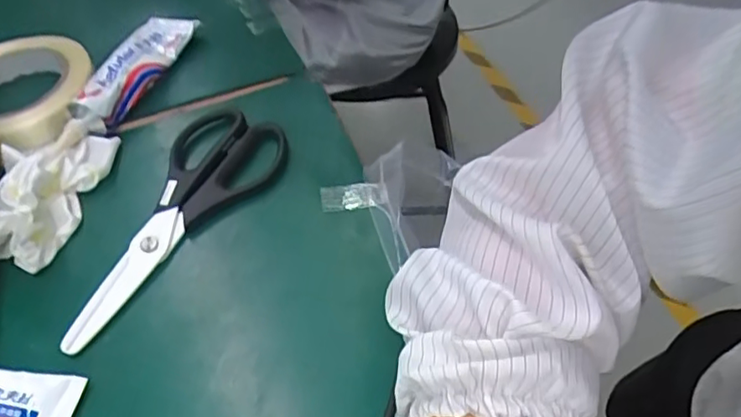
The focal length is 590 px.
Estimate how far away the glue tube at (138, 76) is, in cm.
44.4
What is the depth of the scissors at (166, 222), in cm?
37.5
